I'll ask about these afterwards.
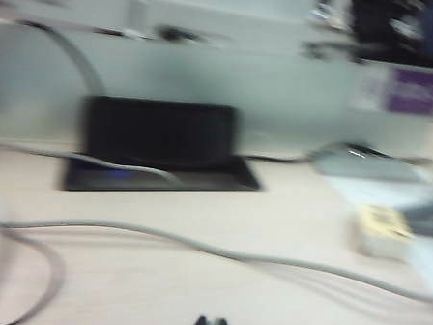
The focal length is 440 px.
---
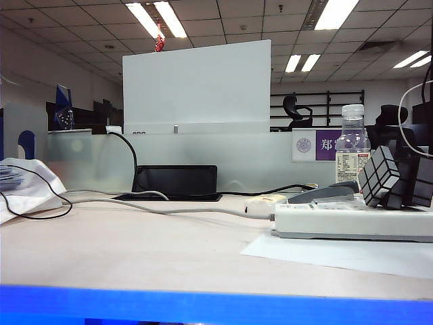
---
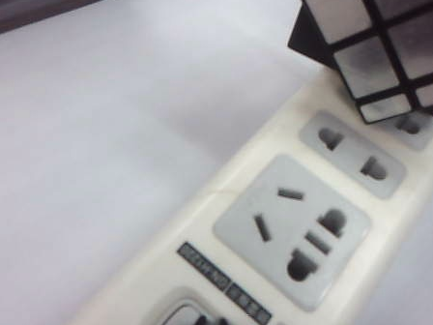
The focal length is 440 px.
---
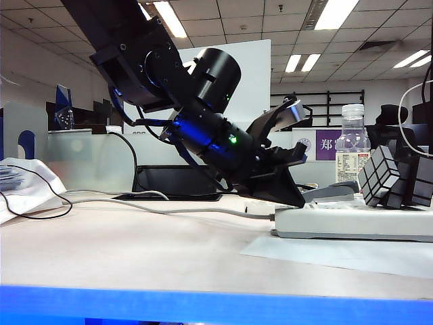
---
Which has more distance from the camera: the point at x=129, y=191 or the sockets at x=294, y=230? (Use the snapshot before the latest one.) The point at x=129, y=191
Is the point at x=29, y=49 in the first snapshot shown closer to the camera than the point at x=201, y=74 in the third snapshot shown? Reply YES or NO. NO
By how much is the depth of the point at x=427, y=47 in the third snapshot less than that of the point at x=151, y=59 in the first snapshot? 21.2 inches
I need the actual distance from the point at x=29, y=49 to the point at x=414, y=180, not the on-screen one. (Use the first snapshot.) ~24.1 inches
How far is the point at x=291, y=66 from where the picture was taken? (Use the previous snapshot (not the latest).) ~7.7 inches
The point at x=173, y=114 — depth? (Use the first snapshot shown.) ~25.9 inches
